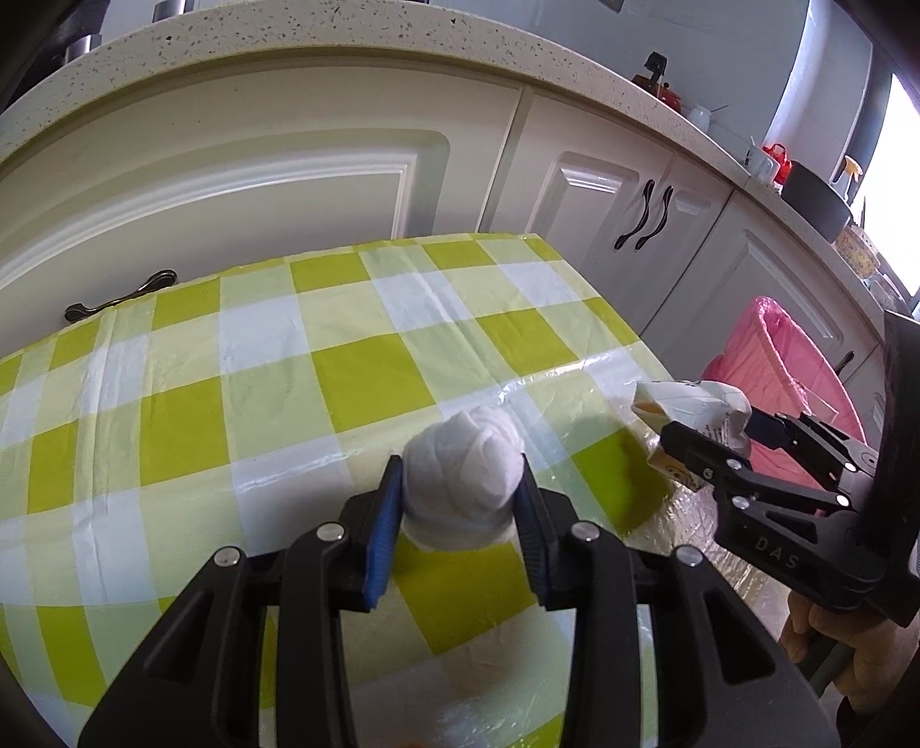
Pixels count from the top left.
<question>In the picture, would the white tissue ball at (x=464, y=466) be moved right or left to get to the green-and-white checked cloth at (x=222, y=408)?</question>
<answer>Left.</answer>
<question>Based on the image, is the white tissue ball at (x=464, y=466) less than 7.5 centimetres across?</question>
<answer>Yes.</answer>
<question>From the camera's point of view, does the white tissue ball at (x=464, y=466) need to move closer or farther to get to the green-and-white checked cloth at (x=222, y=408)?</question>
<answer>Farther.</answer>
